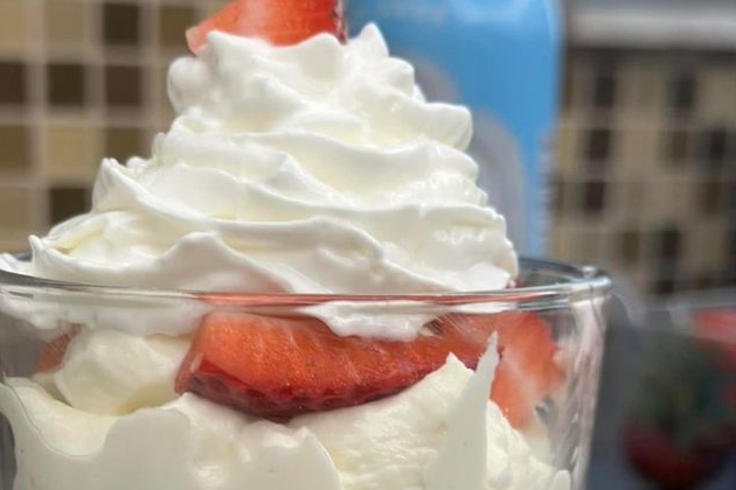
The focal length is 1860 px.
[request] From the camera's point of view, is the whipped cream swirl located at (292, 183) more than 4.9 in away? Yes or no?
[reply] Yes.
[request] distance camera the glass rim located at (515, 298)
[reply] It's roughly 22.9 cm from the lens.
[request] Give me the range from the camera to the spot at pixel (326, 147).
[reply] I'd say 24.8 cm.
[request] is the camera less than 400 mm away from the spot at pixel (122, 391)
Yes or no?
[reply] Yes.
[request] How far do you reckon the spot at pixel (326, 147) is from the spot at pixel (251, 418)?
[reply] Close to 4.5 cm.
